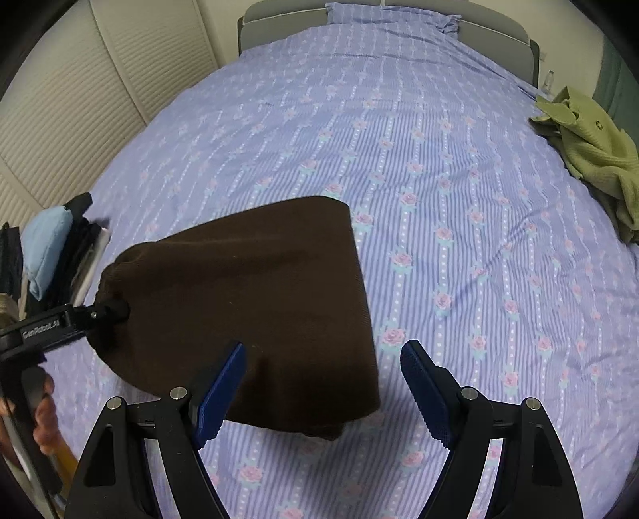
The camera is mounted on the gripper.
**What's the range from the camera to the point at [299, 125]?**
Estimated at 377 millimeters.

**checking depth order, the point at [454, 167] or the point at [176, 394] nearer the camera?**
Going with the point at [176, 394].

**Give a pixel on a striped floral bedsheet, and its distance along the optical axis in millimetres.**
[399, 139], 335 millimeters

